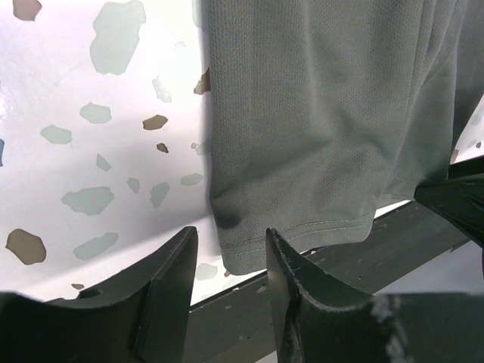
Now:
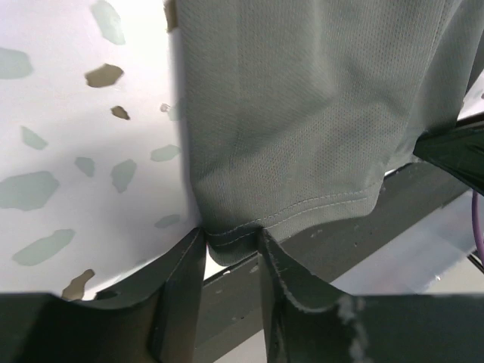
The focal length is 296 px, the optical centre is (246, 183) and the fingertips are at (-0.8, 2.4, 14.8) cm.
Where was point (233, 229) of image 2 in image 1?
[243, 242]
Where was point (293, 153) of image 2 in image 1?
[296, 183]
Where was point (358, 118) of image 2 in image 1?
[352, 157]
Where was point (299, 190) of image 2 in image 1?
[301, 215]
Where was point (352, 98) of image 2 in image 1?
[346, 141]
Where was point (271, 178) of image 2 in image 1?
[277, 201]
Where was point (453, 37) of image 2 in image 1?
[430, 98]
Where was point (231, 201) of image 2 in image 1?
[242, 217]
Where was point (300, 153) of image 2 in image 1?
[302, 182]
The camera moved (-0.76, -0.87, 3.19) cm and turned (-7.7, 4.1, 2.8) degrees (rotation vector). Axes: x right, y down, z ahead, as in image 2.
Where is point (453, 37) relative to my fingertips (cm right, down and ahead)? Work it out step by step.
Match in image 1: (430, 98)
Lens distortion: small
Corrected for the turn = (430, 98) rotated by (7.7, -4.1, -2.8) degrees = (405, 49)
Shift in x = 405 − 453 = -48 px
Pixels from centre = 405 − 246 = 159 px
Depth = (focal length × move right − pixels from centre × move ahead) ÷ shift = (296 × (-0.76) − 159 × 3.19) ÷ (-48) = (-224.96 − 507.21) ÷ (-48) = -732.17 ÷ (-48) = 15.3 cm
Right of the camera ≈ 10.9 cm
Down from the camera ≈ -7.7 cm
Offset = (right, down, depth) − fingertips = (10.9, -7.7, 15.3) − (-0.8, 2.4, 14.8) = (11.7, -10.1, 0.5) cm
Is that point where the fingertips would close? no
